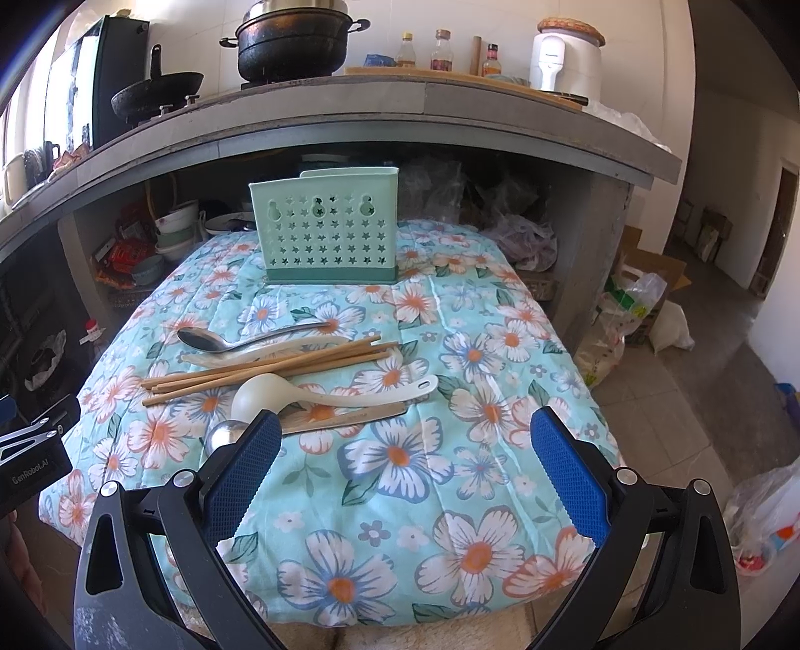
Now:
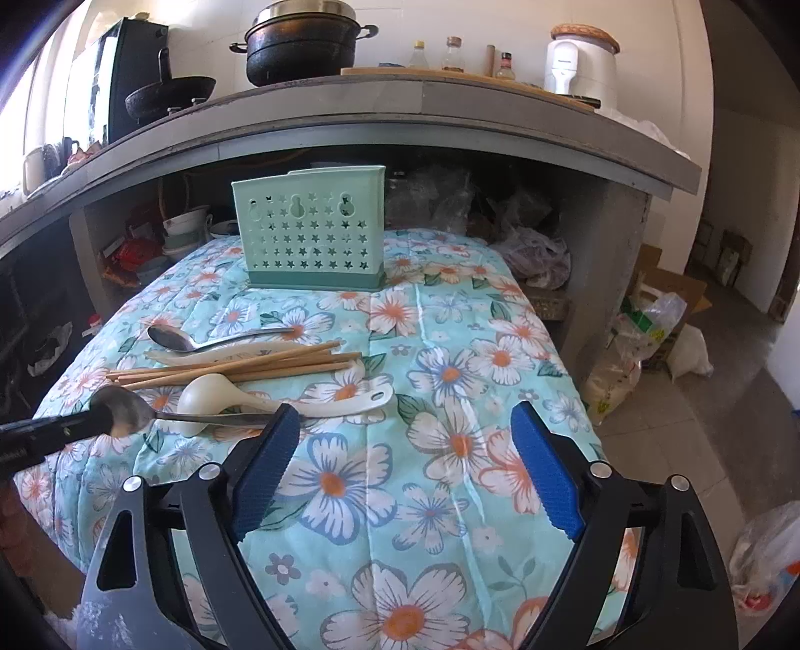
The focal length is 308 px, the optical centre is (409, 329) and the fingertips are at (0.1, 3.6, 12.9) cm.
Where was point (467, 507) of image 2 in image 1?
[506, 461]
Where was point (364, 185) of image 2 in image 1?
[384, 187]
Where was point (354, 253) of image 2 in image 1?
[373, 249]
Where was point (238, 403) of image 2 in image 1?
[297, 400]
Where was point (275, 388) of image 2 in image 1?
[324, 379]
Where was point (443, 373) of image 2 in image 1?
[468, 354]
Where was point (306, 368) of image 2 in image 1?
[351, 359]
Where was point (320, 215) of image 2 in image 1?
[340, 215]
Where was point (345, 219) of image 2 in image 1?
[365, 219]
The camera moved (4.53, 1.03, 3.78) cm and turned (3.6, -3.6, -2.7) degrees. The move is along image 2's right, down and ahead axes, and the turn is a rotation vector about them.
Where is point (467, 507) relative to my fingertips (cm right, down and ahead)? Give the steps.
Same point in image 1: (506, 461)
Lens distortion: too large to triangulate
Depth by eye: about 15.5 cm
Right of the camera: about 3.4 cm
Down from the camera: about 10.4 cm
From the fingertips = (right, down, depth) - fingertips = (3.4, 10.4, 15.5) - (0.1, 3.6, 12.9) = (3.3, 6.8, 2.6) cm
Between the fingers? no
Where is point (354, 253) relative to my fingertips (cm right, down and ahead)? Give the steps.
Same point in image 1: (373, 249)
Lens distortion: small
Corrected for the turn = (373, 249) rotated by (-3.6, 3.6, 2.7) degrees = (396, 269)
Disparity in x = 396 - 354 = 42 px
Pixels from centre = 396 - 409 = -13 px
Depth = (focal length * move right - pixels from centre * move ahead) / disparity = (308 * 4.53 - (-13) * 3.78) / 42 = (1395.24 - (-49.14)) / 42 = 1444.38 / 42 = 34.4 cm
Right of the camera: about -6.3 cm
Down from the camera: about -8.7 cm
From the fingertips = (right, down, depth) - fingertips = (-6.3, -8.7, 34.4) - (0.1, 3.6, 12.9) = (-6.4, -12.3, 21.5) cm
Between the fingers? no
